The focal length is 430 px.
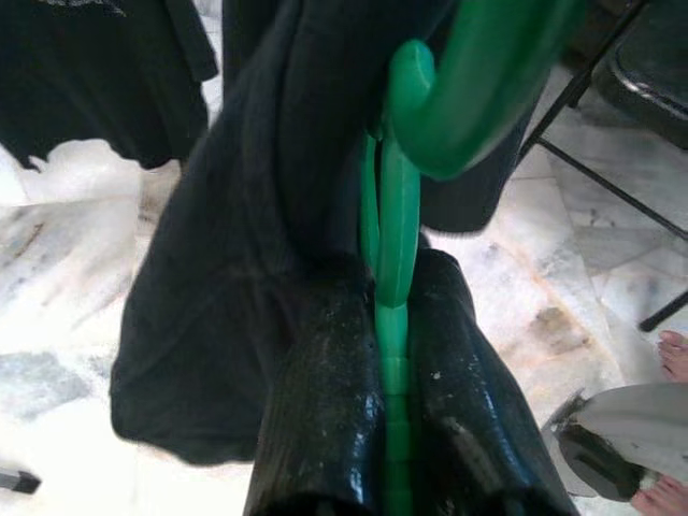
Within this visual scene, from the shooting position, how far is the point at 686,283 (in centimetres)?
91.9

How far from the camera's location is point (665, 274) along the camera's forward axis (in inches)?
36.26

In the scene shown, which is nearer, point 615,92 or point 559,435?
point 559,435

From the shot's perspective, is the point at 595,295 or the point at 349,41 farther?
the point at 595,295

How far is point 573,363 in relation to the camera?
832mm

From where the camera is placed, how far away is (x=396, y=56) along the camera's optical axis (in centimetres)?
6.8

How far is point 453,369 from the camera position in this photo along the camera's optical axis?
0.194 ft

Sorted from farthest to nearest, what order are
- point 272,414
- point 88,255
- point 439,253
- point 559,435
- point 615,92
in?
point 88,255
point 615,92
point 559,435
point 439,253
point 272,414

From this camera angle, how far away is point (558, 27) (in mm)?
62

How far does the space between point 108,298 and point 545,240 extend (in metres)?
0.903

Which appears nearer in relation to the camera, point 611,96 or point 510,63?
point 510,63

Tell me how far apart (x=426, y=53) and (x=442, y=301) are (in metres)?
0.042

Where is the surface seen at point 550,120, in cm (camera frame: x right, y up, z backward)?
(40.4, 27.2, -83.0)

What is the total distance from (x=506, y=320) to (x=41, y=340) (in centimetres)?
88.0

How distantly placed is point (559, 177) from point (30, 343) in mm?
1148

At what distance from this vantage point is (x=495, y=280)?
89.2 cm

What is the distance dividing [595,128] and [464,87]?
1218 millimetres

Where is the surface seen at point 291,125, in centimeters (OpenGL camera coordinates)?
(-0.9, 2.3, -7.4)

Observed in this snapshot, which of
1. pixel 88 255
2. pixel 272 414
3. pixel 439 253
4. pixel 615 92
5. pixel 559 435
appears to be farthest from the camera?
pixel 88 255

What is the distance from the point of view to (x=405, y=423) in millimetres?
62

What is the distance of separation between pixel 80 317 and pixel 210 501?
0.408 meters

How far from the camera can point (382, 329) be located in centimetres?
7.0

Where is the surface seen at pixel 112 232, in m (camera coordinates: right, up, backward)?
(-0.467, 0.056, -0.866)
